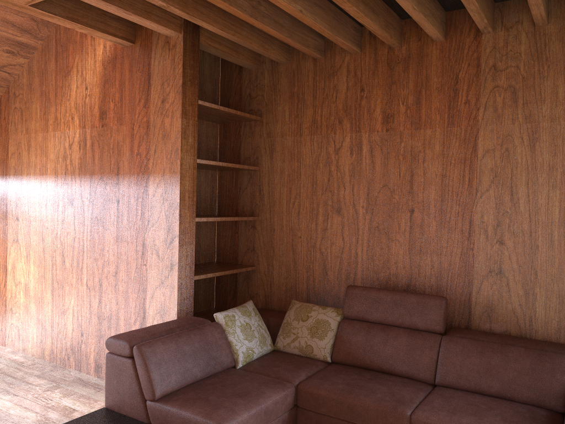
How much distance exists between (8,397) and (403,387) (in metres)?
2.44

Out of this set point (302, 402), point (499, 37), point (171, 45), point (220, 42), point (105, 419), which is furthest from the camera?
point (220, 42)

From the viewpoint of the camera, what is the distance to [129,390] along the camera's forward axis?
2.44 meters

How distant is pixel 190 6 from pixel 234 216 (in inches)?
61.5

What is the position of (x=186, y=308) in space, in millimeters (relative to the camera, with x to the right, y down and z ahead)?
(-663, 597, 3108)

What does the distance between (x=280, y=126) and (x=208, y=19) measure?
1.01 m

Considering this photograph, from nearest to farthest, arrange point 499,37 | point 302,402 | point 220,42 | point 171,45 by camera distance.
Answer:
point 302,402 → point 499,37 → point 171,45 → point 220,42

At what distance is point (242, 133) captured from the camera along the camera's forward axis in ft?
12.5

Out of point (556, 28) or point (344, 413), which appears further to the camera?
point (556, 28)

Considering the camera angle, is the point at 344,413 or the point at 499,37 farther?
the point at 499,37

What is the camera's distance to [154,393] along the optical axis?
7.72 feet

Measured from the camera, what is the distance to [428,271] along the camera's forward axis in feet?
10.0

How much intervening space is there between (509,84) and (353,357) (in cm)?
182

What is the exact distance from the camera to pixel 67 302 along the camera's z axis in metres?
3.64

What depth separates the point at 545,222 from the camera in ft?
8.88

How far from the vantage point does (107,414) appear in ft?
8.06

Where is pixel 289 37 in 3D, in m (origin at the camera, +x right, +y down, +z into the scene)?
(0.00, -1.10, 3.05)

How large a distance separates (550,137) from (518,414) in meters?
1.46

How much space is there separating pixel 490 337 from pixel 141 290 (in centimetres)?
215

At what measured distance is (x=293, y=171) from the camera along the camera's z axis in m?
3.58

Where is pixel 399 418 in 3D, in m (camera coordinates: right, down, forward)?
(0.52, 0.97, 2.33)

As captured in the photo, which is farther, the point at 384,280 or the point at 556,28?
the point at 384,280

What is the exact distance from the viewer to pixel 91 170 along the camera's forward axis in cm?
348
